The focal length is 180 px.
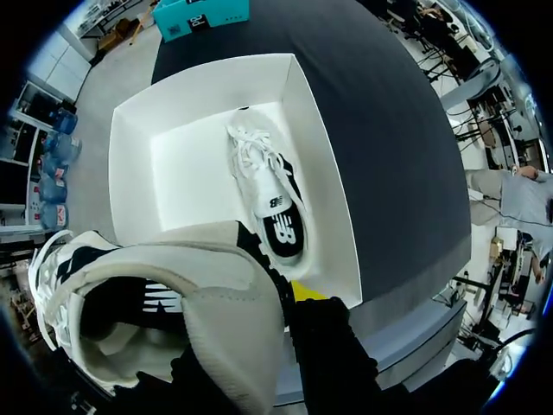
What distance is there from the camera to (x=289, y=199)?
0.892 ft

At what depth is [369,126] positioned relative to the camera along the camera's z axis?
0.36m

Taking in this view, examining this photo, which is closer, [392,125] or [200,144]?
[200,144]

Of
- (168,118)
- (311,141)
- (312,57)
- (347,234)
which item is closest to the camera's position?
(347,234)

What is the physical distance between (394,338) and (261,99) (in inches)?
29.22

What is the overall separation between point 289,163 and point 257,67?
0.567 ft

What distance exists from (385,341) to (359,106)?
25.57 inches

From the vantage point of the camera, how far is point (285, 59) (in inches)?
8.19

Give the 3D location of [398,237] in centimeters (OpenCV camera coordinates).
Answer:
(29.4, 6.0, 35.9)

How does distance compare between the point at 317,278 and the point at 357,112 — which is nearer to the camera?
the point at 317,278

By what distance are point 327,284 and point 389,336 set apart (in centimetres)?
35.5

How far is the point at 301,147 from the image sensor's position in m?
0.30

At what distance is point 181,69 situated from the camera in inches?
12.66

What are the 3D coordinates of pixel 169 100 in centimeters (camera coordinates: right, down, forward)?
(-18.1, -19.1, 23.2)

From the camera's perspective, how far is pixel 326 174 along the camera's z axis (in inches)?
9.25

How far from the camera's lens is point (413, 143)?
1.209 feet

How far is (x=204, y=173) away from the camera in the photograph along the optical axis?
324 mm
